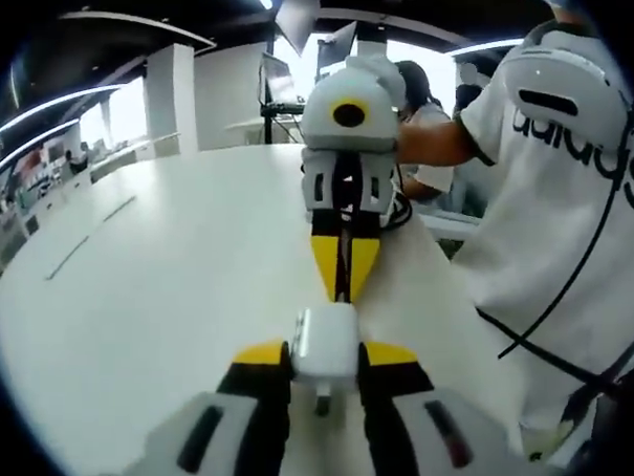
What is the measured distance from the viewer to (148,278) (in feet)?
0.602

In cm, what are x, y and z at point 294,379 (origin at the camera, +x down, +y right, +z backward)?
(7.1, -1.1, -9.5)

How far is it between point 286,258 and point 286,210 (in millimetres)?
106

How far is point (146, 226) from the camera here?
27.0 cm

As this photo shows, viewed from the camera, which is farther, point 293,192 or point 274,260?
point 293,192

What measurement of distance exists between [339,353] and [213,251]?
18.6 centimetres

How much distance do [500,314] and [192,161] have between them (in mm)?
807

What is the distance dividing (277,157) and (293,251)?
0.417 metres

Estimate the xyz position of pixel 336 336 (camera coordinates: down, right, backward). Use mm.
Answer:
(50, 10, -104)

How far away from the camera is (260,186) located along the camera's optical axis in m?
0.386

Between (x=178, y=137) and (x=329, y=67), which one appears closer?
(x=329, y=67)

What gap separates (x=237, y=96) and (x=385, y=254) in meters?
5.281

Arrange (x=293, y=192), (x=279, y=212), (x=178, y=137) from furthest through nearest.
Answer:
(x=178, y=137)
(x=293, y=192)
(x=279, y=212)

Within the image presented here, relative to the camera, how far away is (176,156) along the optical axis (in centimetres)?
71.0

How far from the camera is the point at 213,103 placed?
4.048 metres

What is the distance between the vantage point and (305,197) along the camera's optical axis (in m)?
0.179

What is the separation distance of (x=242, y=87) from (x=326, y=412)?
5.381 meters

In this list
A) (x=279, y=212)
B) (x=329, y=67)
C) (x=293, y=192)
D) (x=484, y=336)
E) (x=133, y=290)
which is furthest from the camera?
(x=329, y=67)

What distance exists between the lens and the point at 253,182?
40.0cm

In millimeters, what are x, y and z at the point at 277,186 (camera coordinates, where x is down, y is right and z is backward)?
(-93, -71, -384)

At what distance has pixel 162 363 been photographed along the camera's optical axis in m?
0.113

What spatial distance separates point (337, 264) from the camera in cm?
16.0

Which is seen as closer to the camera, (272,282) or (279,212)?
(272,282)
